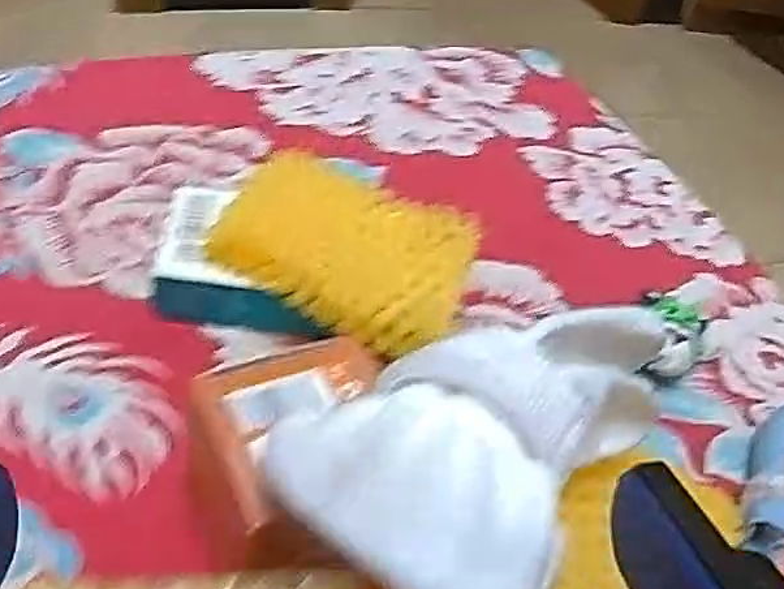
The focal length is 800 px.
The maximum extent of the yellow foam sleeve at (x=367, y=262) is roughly eight centimetres.
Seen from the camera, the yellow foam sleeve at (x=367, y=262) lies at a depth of twenty-five centimetres.
